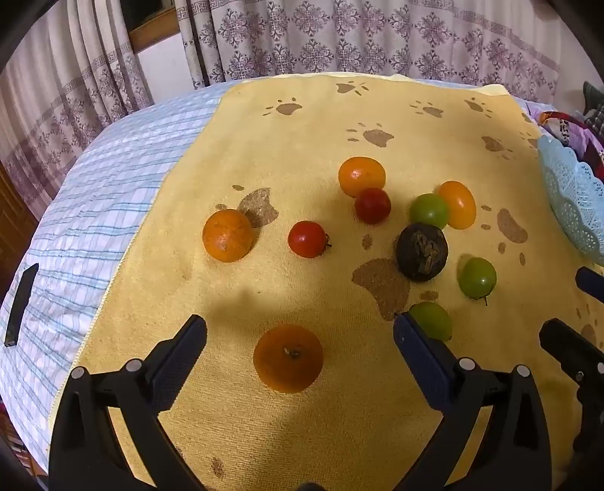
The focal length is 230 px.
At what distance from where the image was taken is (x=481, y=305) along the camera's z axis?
0.13m

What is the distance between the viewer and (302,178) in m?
0.21

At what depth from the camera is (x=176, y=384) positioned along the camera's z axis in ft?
0.23

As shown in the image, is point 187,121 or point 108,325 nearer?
point 108,325

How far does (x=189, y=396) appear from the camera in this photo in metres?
0.11

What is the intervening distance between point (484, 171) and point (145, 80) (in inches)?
44.59

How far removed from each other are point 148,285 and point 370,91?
0.42 metres

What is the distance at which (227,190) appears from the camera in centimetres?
20.8

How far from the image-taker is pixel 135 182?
267mm

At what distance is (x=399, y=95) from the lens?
315mm

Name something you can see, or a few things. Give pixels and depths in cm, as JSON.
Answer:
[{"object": "blue striped bedsheet", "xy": [113, 196], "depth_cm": 25.1}, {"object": "yellow paw-print towel", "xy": [302, 128], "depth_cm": 26.7}, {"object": "dark wrinkled fruit", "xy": [422, 252], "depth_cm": 13.6}]

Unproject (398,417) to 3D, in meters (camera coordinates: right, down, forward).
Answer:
(0.057, 0.096, 0.099)

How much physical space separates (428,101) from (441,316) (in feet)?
1.27

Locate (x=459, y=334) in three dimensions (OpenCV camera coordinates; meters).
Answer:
(0.106, 0.056, 0.120)

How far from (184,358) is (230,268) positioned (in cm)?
9.1

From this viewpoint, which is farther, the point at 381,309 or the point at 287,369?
the point at 381,309

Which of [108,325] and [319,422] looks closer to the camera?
[319,422]

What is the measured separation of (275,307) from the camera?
5.81 inches
